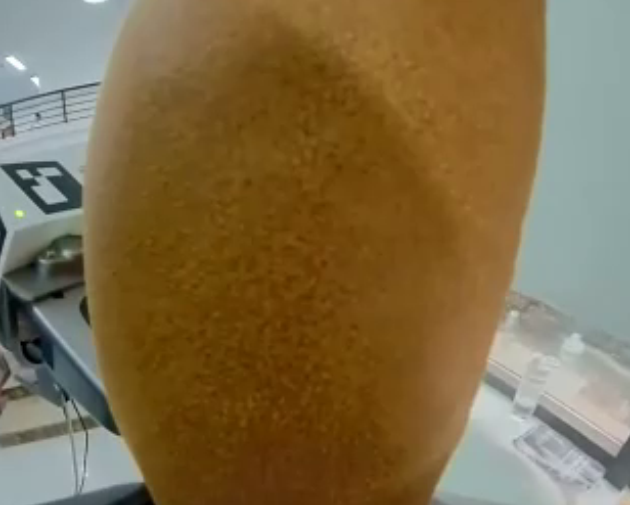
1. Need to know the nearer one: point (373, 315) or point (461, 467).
Point (373, 315).
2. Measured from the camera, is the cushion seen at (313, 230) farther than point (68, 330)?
Nope.
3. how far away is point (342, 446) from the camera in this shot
2.1 inches.
